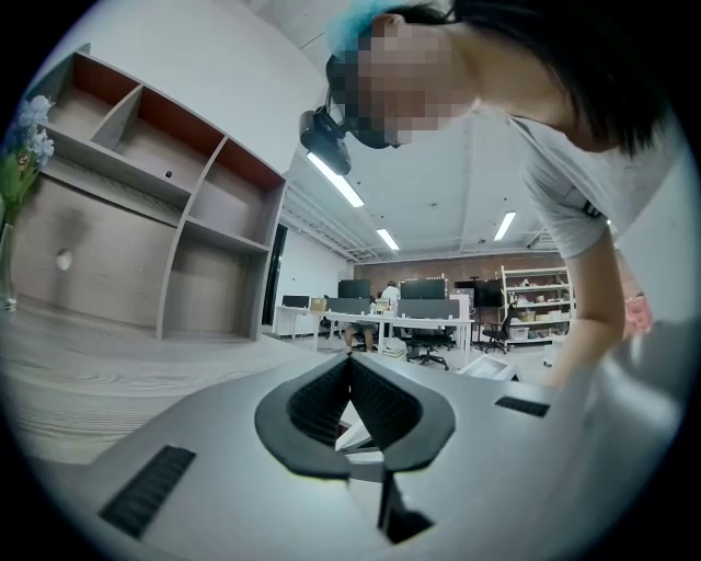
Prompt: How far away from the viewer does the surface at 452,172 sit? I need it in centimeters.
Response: 203.7 cm

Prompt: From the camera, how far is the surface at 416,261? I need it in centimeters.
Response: 478.1 cm

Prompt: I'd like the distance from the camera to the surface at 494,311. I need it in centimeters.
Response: 345.5 cm

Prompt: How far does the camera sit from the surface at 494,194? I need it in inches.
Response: 86.8 in

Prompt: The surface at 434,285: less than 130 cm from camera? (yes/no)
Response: No

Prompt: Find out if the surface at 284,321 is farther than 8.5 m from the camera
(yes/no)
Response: No

